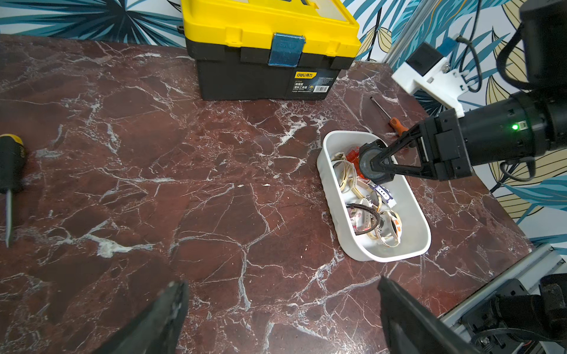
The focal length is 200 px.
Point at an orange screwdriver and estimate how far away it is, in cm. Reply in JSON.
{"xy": [398, 124], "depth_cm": 57.0}
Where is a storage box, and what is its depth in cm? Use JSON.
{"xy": [266, 48], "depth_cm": 36.9}
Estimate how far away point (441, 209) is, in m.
0.480
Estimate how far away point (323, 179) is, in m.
0.403
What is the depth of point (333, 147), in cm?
42.2
